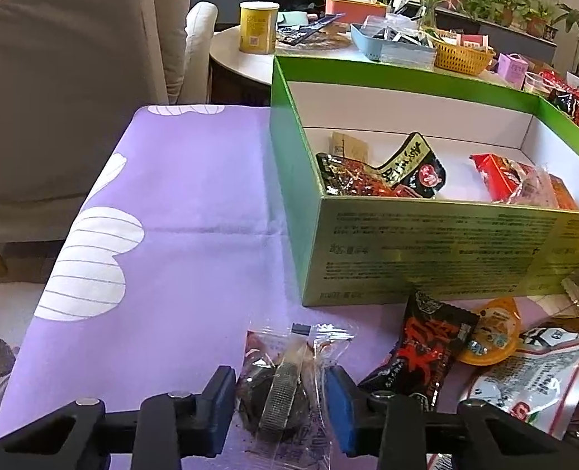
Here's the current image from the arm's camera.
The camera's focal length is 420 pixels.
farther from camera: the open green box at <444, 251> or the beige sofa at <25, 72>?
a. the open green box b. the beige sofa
b.
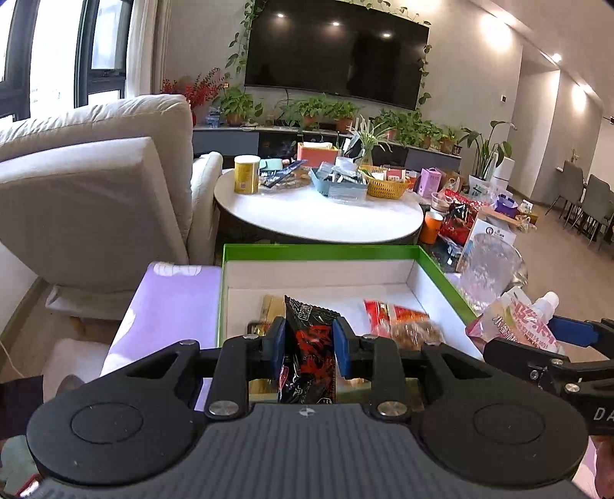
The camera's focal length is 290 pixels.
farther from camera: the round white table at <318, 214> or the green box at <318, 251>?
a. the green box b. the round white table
b.
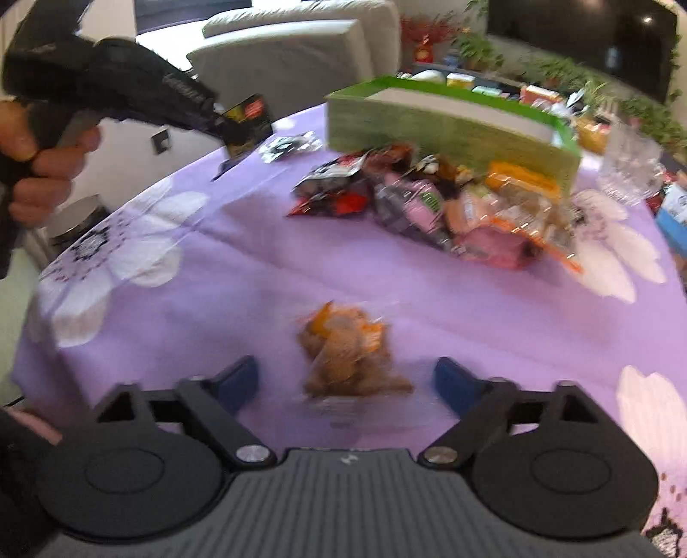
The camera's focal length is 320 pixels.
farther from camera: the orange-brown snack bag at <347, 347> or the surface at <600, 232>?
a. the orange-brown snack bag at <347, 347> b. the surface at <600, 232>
b.
